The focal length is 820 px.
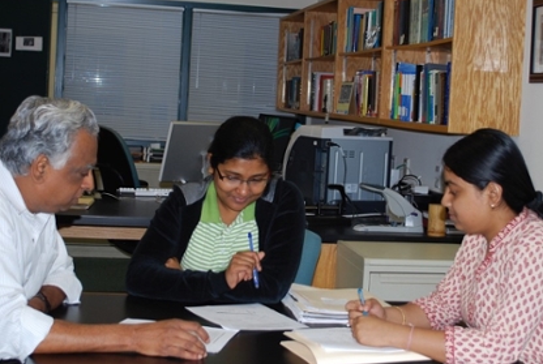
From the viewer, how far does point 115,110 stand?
7.37 meters

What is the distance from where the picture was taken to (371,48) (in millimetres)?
4744

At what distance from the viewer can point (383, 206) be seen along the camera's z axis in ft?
14.3

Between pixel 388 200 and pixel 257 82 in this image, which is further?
pixel 257 82

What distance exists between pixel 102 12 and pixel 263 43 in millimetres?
1476

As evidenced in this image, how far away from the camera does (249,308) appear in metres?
2.24

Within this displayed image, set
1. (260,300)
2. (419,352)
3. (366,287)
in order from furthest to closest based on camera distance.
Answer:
(366,287), (260,300), (419,352)

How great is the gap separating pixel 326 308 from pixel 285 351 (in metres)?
0.33

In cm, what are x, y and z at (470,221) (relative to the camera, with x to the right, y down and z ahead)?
(49, 10, 201)

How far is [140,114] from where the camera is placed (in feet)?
24.3

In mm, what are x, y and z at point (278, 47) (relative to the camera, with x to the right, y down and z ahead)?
(65, -1213, 7385)

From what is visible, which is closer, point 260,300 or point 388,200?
point 260,300

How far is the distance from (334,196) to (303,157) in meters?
0.31

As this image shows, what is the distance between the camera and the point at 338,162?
14.2 feet

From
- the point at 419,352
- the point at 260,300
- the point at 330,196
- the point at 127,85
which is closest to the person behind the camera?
the point at 419,352

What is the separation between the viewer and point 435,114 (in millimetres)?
3816

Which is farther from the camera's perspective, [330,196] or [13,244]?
[330,196]

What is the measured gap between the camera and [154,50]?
7405mm

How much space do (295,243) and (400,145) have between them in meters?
2.92

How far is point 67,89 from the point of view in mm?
7341

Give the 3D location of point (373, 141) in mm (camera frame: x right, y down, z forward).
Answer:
(549, -217, 4398)

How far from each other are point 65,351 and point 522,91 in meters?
2.53

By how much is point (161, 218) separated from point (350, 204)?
181cm
